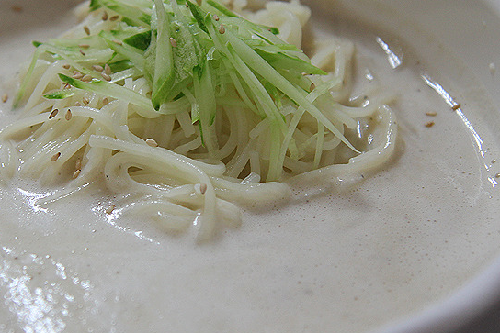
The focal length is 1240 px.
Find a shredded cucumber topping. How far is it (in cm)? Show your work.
Location: (191, 65)
Edge pixels: (39, 43), (357, 150)
Size in the image = sqrt((357 - 39)^2 + (150 - 43)^2) = 336 px
Actual size: about 7.7 cm
Distance = focal length * actual size / size in the image = 1240 * 7.7 / 336 = 28.4 cm
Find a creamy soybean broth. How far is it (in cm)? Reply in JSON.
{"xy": [106, 267], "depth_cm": 25.9}
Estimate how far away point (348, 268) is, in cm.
26.1
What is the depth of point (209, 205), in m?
0.27
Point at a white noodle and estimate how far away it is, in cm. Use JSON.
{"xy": [176, 144], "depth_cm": 28.8}
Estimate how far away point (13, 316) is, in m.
0.25
